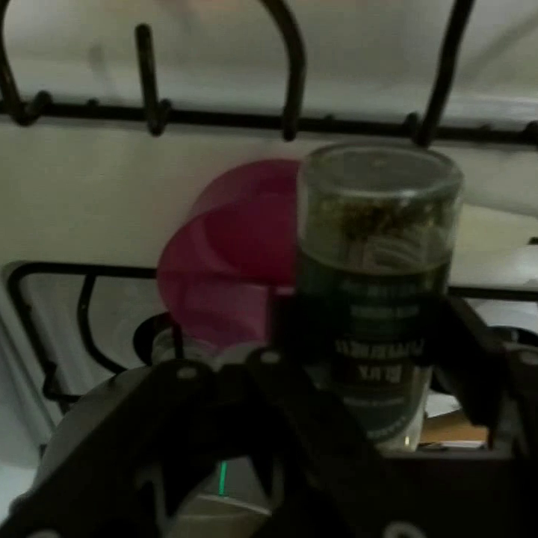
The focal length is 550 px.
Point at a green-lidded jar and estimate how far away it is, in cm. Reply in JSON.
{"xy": [377, 189], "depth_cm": 13.7}
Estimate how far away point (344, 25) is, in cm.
24.3
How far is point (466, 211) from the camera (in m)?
0.31
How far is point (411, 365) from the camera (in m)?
0.15
